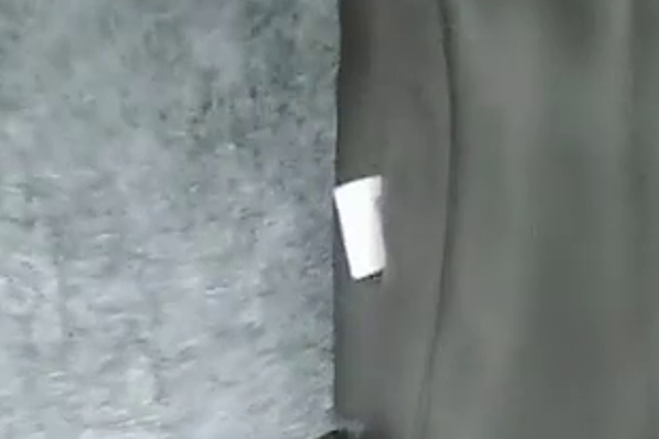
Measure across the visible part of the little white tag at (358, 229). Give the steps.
True size ~ 1.8 cm
Edges: (357, 180), (361, 280)
Size in the image = sqrt((361 - 357)**2 + (280 - 180)**2) = 100 px
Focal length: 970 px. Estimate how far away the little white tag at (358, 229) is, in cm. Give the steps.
Depth = focal length * true size / size in the image = 970 * 1.8 / 100 = 17.5 cm
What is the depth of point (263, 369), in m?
0.172
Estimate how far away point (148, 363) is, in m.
0.165
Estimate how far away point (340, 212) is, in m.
0.163
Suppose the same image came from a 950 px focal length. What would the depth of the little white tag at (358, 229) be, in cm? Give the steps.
Depth = focal length * true size / size in the image = 950 * 1.8 / 100 = 17.1 cm
